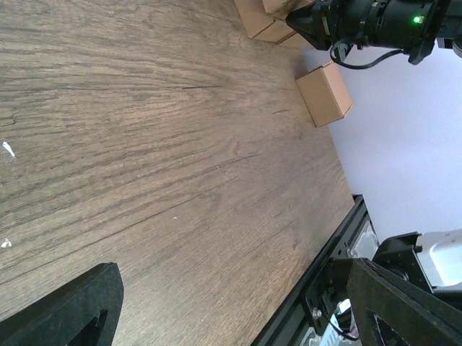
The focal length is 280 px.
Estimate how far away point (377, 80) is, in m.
0.63
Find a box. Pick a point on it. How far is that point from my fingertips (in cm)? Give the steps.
Where the fingertips would meet: pixel (235, 278), depth ≈ 9.5 cm
Box: pixel (323, 89), depth ≈ 56.5 cm
Forward = object depth - fingertip depth = 56.5 - 9.5 = 47.0 cm
Right of the fingertips ≈ 17.8 cm
Down from the fingertips ≈ -20.7 cm
Straight-line distance = √(forward² + right² + down²) = √(47.0² + 17.8² + (-20.7)²) = 54.4 cm
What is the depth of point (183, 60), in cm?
34.6
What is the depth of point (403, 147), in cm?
64.4
